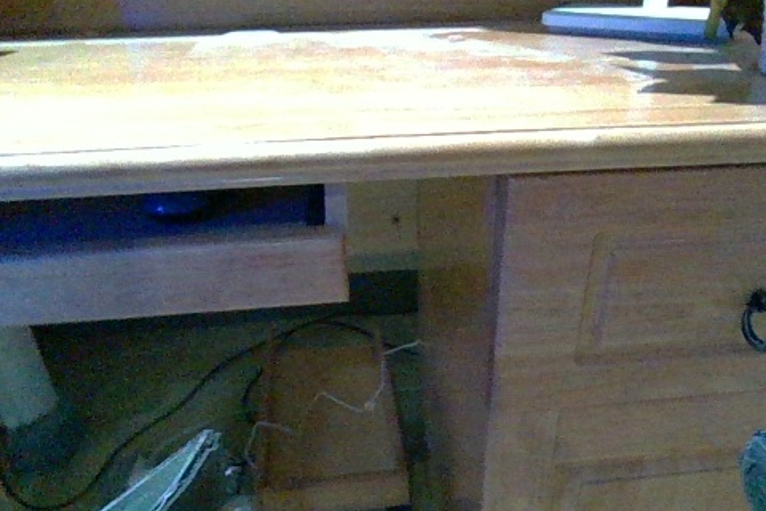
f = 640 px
**Question:** Check which is nearer my gripper tips — the panelled drawer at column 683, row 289 or the mouse.
**Answer:** the mouse

